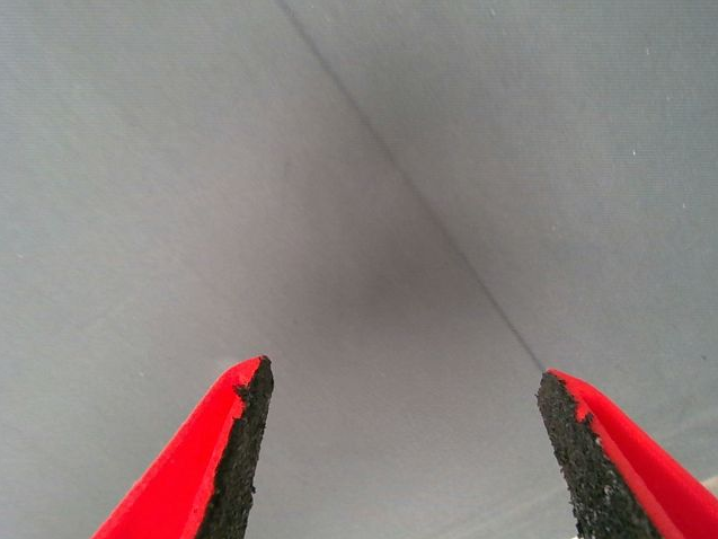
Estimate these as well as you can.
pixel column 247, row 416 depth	0.079 metres.
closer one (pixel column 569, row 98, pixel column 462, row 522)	Pixel column 569, row 98.
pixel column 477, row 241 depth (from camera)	0.189 metres.
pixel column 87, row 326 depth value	0.206 metres.
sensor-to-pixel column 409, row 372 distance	0.216 metres.
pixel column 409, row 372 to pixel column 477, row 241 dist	0.073 metres.
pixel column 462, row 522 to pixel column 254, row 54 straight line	0.270 metres.
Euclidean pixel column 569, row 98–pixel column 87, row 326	0.232 metres.
